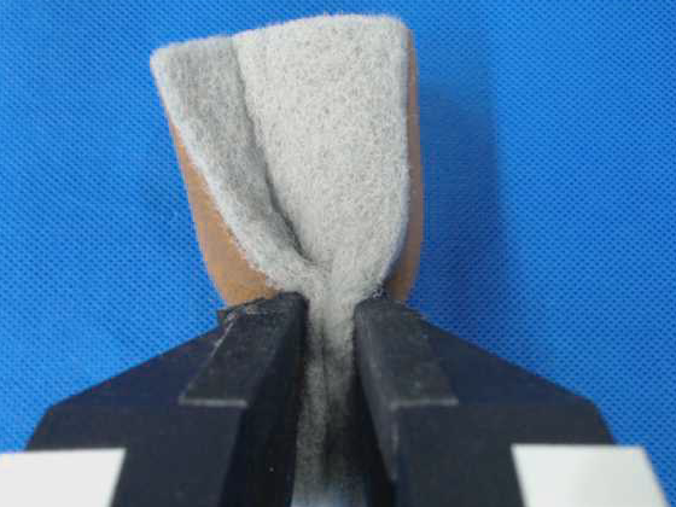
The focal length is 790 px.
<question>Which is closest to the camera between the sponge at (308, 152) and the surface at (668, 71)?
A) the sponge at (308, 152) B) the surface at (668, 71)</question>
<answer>A) the sponge at (308, 152)</answer>
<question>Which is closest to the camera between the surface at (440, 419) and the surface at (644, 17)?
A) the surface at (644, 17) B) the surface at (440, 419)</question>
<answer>B) the surface at (440, 419)</answer>
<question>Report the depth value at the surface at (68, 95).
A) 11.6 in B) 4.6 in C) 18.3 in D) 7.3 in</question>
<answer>D) 7.3 in</answer>
